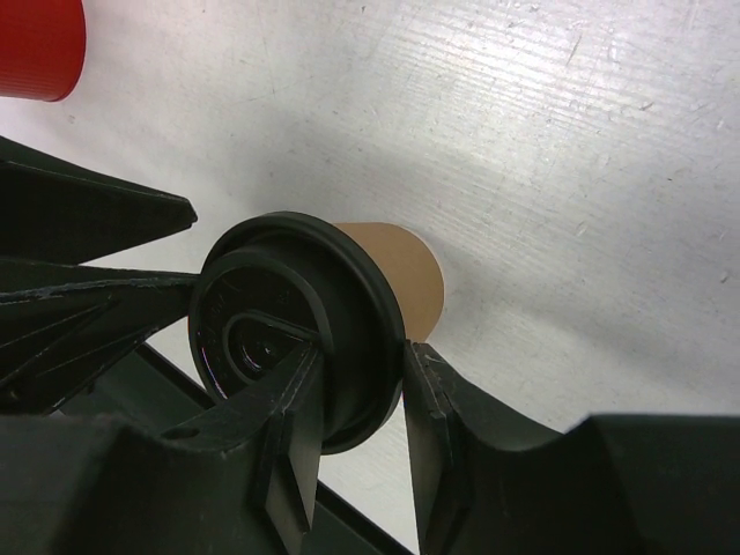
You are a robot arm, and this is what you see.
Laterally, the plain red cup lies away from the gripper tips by 20.9 cm to the left.
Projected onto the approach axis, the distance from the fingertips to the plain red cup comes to 22.9 cm.
